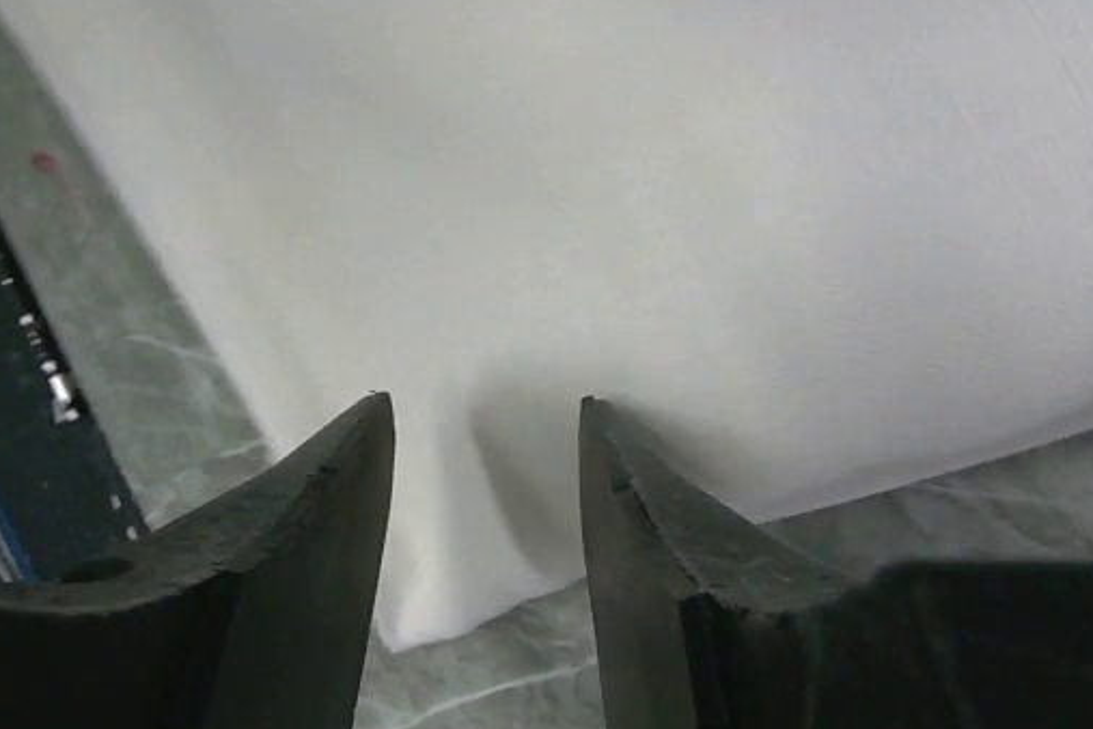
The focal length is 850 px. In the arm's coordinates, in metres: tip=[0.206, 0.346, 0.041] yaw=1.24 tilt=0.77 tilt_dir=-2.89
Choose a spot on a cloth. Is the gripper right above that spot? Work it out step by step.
Cloth: at (746, 124)
Where the gripper would land: (551, 375)
Error right in the picture ≈ 0.037 m
Error up in the picture ≈ 0.051 m
Picture right, in the arm's axes = (cos(yaw), sin(yaw)) = (cos(1.24), sin(1.24)) = (0.325, 0.946)
Picture up, in the arm's axes = (-sin(yaw), cos(yaw)) = (-0.946, 0.325)
Move = error right × picture right + error up × picture up = 0.037 × (0.325, 0.946) + 0.051 × (-0.946, 0.325) = (-0.036, 0.052) m
Goal = tip + move = (0.206, 0.346) + (-0.036, 0.052) = (0.170, 0.398) m
Length of the move = √((-0.036)² + 0.052²) = 0.063 m
Lined up (within 0.02 m)? 0.063 ≥ 0.02, so no
